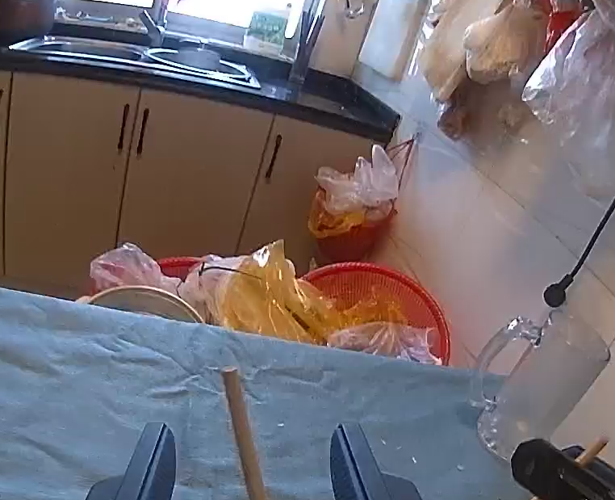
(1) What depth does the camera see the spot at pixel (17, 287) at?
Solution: approx. 1407 mm
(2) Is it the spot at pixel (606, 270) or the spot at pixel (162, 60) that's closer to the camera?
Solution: the spot at pixel (606, 270)
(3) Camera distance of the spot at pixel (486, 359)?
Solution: approx. 453 mm
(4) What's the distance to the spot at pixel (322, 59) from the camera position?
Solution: approx. 1724 mm
